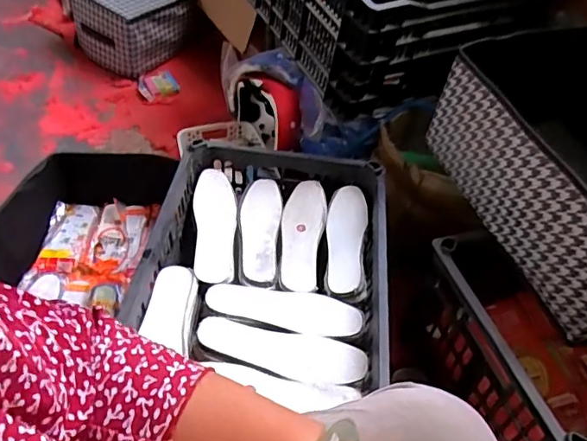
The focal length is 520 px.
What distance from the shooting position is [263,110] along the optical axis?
129.2cm

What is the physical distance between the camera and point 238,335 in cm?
72.0

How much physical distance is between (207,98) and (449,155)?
81.1 centimetres

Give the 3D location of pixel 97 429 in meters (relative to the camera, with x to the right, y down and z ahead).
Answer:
(-0.111, 0.117, 0.282)

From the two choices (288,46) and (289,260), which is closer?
(289,260)

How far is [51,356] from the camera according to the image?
0.27m

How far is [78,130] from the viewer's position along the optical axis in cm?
141.1

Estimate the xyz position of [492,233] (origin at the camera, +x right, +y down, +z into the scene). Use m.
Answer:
(0.293, 0.019, 0.786)

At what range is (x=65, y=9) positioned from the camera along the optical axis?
77.36 inches

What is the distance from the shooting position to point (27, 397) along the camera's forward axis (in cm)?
24.2

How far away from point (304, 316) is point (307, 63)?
577 mm

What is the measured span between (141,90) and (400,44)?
87.7 cm

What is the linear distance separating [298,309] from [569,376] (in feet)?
1.59

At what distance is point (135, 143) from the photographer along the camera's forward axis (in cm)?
133.1

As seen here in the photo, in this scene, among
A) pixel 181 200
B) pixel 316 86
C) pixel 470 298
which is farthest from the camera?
pixel 316 86

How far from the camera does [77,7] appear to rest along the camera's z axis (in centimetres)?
158.2

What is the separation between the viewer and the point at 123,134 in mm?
1361

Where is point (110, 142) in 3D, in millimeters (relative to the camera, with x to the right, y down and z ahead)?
(-494, -210, 1364)

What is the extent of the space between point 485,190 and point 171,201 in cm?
47.1

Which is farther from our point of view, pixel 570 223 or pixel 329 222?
pixel 329 222

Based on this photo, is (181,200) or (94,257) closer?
(181,200)

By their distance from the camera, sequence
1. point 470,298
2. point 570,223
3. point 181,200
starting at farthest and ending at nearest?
point 181,200, point 470,298, point 570,223

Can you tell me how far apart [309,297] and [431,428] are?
372 mm
